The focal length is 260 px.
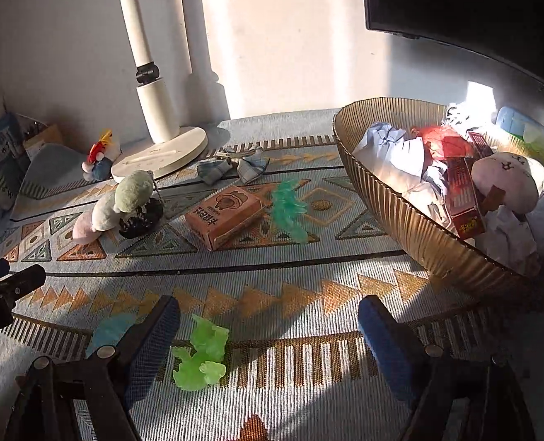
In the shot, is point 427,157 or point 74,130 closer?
point 427,157

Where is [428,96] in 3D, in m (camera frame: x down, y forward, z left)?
(-0.237, 0.374, -0.295)

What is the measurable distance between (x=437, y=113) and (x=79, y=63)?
60.4cm

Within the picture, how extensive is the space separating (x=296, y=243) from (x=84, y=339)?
19.1cm

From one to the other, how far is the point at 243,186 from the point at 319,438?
23.7cm

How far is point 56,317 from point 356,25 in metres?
0.547

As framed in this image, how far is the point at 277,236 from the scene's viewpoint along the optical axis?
20.9 cm

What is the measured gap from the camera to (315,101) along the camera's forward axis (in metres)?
0.404

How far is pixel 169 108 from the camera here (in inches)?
13.66

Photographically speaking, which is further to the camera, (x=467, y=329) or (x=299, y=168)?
(x=299, y=168)

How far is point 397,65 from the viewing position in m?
0.347

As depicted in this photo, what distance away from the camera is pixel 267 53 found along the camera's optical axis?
35.0 cm

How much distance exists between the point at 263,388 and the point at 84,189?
402mm

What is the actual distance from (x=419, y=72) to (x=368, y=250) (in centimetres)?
38.4

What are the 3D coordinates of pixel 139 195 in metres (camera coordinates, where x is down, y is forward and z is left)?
(-0.024, 0.211, 0.121)

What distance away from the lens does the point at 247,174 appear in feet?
0.896

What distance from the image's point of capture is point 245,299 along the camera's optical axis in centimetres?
16.7

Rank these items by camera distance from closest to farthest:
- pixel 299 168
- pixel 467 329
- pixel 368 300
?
pixel 368 300 → pixel 467 329 → pixel 299 168

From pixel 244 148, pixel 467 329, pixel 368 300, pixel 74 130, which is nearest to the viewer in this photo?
pixel 368 300

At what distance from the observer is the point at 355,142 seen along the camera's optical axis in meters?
0.212

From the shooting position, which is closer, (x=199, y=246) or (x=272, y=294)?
(x=272, y=294)

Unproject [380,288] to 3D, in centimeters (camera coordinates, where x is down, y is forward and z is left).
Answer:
(4.6, 15.9, -7.5)

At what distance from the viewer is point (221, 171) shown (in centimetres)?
28.2
